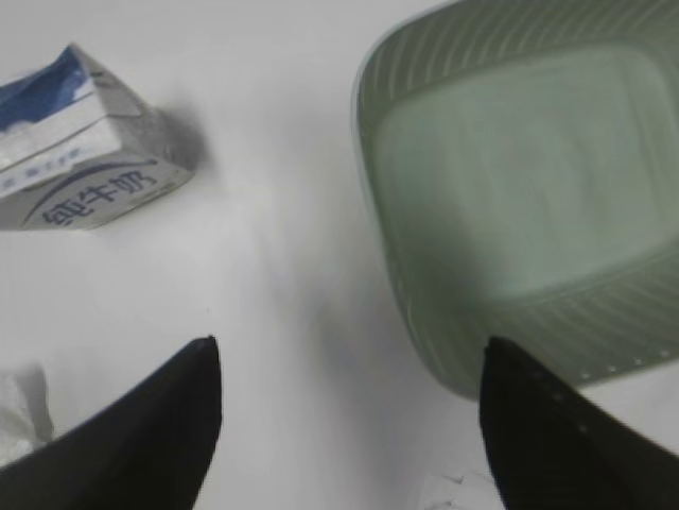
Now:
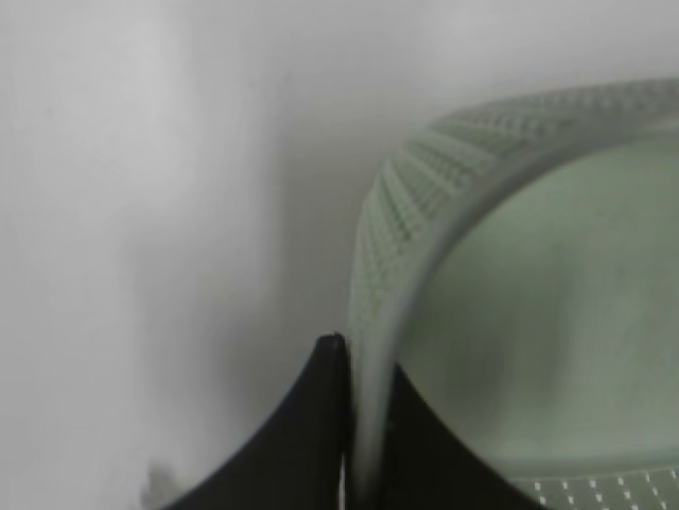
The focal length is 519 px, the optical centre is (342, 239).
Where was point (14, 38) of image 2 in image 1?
[183, 278]
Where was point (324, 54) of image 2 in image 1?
[358, 238]
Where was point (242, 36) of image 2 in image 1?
[308, 242]
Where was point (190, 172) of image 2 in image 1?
[293, 329]
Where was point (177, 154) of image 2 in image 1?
[284, 320]
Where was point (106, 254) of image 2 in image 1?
[251, 395]
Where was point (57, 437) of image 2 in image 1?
out of view
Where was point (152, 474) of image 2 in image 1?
out of view
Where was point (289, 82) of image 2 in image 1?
[341, 260]
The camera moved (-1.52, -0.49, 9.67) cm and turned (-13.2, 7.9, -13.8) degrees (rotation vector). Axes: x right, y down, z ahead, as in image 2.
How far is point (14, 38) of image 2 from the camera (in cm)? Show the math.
Same point in image 1: (183, 278)
Lens distortion: small
With the camera's turn undone = (183, 278) rotated by (13.2, -7.9, 13.8) degrees = (107, 106)
Shift in x = 107 - 14 = 93 px
Pixels from centre = 107 - 342 = -235 px
Depth = (focal length × move right - pixels from centre × move ahead) / shift = (519 × (-1.52) - (-235) × 9.67) / 93 = (-788.88 - (-2272.45)) / 93 = 1483.57 / 93 = 16.0 cm
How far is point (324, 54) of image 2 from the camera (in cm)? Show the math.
Same point in image 1: (358, 238)
Lens distortion: small
With the camera's turn undone = (358, 238) rotated by (13.2, -7.9, 13.8) degrees = (301, 112)
Shift in y = 112 - 54 = 58 px
Pixels from centre = 112 - 239 = -127 px
Depth = (focal length × move down - pixels from centre × move ahead) / shift = (519 × (-0.49) - (-127) × 9.67) / 58 = (-254.31 - (-1228.09)) / 58 = 973.78 / 58 = 16.8 cm
